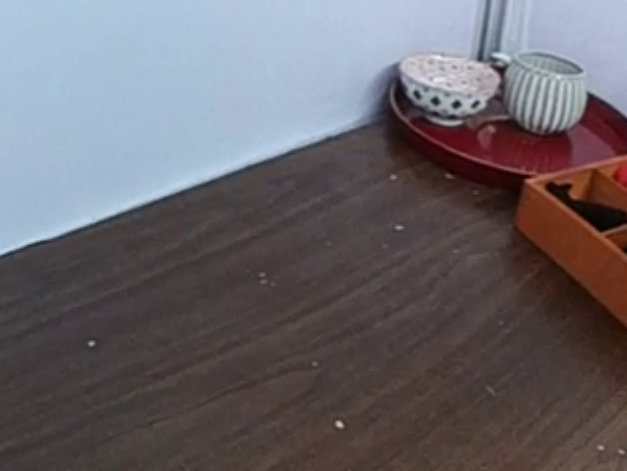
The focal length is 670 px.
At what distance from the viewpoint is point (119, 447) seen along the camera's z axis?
0.378 metres

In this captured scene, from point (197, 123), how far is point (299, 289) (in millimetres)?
203

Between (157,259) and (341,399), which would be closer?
(341,399)

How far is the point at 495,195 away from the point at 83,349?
1.338 ft

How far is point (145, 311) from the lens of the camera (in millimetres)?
478

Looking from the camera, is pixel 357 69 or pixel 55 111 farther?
pixel 357 69

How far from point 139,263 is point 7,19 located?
0.713 feet

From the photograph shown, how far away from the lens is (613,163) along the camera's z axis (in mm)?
612

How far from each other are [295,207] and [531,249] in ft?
0.700

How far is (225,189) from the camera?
2.038 feet

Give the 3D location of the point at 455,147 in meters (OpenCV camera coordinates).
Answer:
(0.155, -0.094, 0.715)

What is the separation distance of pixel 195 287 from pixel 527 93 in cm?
44.4

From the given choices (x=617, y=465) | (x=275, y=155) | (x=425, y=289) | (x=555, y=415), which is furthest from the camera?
(x=275, y=155)

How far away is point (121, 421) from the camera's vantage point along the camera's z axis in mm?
393

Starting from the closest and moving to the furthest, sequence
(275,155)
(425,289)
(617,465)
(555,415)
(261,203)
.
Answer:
(617,465) → (555,415) → (425,289) → (261,203) → (275,155)

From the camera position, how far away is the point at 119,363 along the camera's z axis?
0.433 meters

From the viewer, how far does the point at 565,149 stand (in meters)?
0.736

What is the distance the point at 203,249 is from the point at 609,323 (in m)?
0.333

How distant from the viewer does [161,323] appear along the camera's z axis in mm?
470

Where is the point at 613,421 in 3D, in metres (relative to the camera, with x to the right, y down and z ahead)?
(0.205, 0.125, 0.416)

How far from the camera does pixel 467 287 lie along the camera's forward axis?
0.524 metres

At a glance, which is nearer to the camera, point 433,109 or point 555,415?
point 555,415

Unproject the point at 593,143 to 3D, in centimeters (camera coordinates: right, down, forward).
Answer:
(33.7, -10.7, 75.7)
